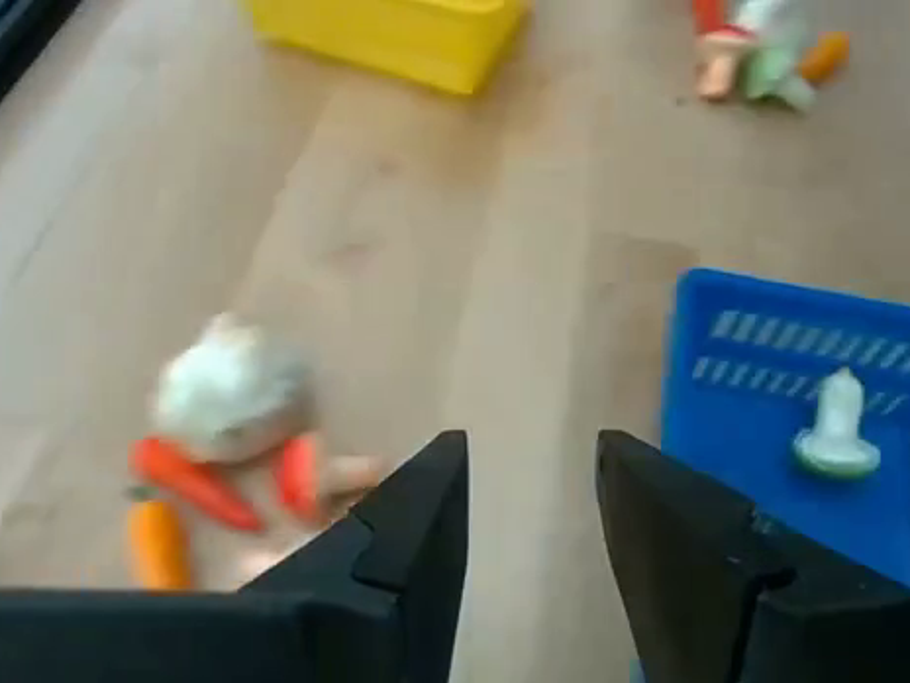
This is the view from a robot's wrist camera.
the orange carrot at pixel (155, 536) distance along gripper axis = 7.6 cm
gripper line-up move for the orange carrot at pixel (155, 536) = left: 11.5 cm, then down: 6.8 cm
